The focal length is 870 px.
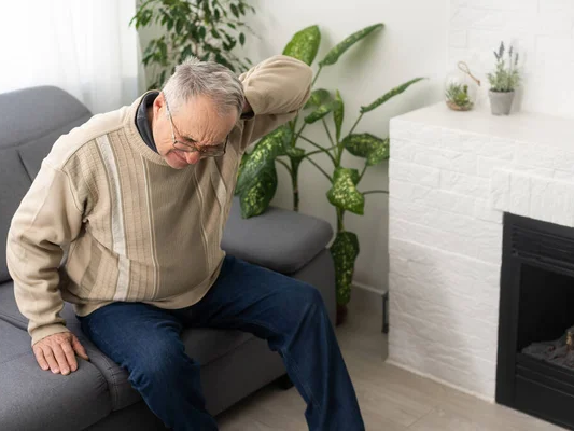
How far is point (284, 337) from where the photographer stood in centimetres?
214

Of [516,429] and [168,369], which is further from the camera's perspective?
[516,429]

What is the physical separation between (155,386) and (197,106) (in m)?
0.64

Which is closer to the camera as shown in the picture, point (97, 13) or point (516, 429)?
point (516, 429)

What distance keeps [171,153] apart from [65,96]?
1013mm

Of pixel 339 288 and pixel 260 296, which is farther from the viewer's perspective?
pixel 339 288

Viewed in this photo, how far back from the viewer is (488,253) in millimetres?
2396

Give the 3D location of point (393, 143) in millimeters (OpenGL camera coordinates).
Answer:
(310, 208, -2517)

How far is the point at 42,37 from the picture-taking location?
2.86m

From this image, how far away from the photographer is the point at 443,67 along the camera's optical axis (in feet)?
8.68

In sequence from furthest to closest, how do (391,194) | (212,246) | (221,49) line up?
(221,49) > (391,194) > (212,246)

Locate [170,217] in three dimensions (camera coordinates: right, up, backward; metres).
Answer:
(-0.28, 0.00, -2.05)

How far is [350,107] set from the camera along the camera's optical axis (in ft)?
9.64

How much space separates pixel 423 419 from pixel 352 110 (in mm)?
1066

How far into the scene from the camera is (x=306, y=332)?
6.92ft

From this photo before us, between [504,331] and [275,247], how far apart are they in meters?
0.69

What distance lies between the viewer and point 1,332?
84.5 inches

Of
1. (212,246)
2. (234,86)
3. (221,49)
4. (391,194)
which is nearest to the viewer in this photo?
(234,86)

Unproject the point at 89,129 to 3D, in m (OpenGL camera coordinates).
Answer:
(-0.45, 0.20, -1.97)

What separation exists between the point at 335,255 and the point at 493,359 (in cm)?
61

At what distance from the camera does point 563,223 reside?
2.20 m

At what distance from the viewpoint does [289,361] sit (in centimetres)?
213

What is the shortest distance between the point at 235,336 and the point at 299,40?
107cm
